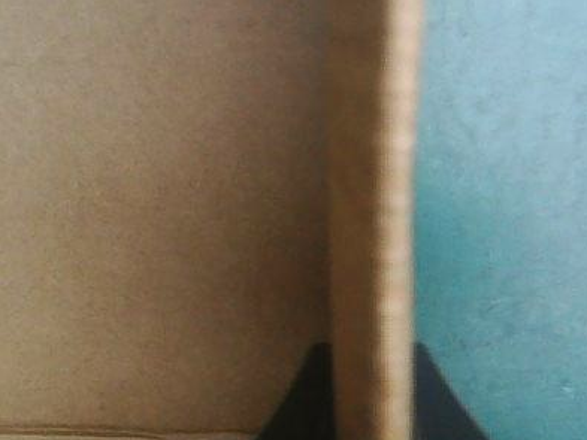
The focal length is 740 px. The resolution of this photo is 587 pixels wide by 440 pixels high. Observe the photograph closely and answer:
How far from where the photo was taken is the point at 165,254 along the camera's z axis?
0.571 ft

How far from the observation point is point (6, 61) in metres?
0.167

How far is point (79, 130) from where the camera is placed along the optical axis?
16.9cm

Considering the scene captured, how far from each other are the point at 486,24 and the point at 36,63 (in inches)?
3.98

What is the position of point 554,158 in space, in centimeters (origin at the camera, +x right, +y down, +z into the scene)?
(6.3, -1.5, 17.3)

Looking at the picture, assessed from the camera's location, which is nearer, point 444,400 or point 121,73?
point 444,400

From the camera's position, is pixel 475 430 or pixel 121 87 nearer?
pixel 475 430

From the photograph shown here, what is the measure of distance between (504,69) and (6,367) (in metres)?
0.136

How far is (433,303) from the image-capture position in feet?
0.591

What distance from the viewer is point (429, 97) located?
17.1cm

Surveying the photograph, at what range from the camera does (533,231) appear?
176 millimetres

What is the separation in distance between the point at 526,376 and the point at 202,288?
3.27 inches

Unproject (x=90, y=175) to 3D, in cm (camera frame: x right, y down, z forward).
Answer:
(-4.5, -1.0, 17.1)

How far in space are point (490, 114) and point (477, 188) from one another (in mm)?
18

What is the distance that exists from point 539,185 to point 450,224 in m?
0.023

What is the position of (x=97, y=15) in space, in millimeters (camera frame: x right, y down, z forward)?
(-42, -45, 165)

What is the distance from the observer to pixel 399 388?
82mm

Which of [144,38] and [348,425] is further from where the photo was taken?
[144,38]

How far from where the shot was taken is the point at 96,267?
0.573ft

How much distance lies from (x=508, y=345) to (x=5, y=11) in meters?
0.139

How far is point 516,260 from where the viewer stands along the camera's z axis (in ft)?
0.581
